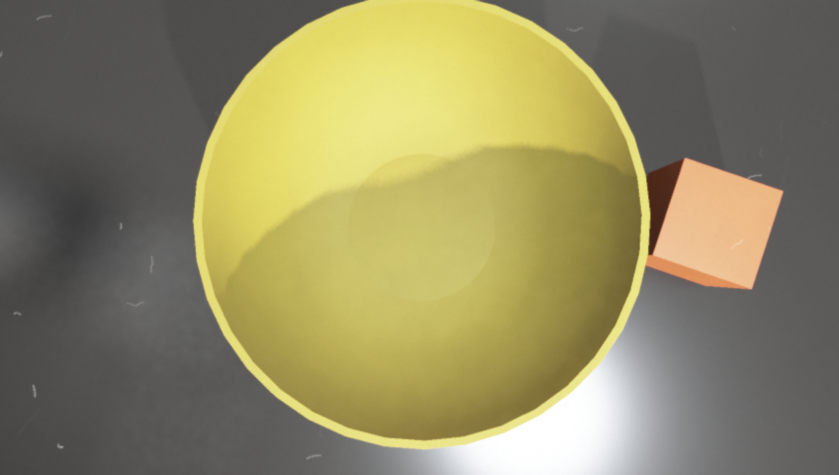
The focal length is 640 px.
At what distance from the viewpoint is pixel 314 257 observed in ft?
0.939

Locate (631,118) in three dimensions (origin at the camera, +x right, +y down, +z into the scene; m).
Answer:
(0.100, -0.056, 0.299)

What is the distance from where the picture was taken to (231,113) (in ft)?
0.780

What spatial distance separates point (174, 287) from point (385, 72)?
0.138 m

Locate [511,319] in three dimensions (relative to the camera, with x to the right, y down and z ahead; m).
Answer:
(0.040, 0.036, 0.280)

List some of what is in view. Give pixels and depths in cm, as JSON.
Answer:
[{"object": "bowl", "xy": [421, 222], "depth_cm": 29.3}]

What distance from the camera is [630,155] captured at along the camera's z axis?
23.6 centimetres

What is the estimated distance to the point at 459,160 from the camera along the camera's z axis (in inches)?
11.56

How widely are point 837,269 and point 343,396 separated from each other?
0.233 m

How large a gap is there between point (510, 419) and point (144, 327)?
0.569 feet

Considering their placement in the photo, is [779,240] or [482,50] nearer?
[482,50]

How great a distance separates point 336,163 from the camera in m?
0.290

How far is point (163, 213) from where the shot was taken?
297 millimetres

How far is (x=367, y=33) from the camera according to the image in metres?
0.253

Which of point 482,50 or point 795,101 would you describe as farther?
point 795,101

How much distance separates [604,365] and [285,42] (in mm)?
197

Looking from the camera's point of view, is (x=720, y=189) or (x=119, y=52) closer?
(x=720, y=189)

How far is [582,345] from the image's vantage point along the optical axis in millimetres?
245
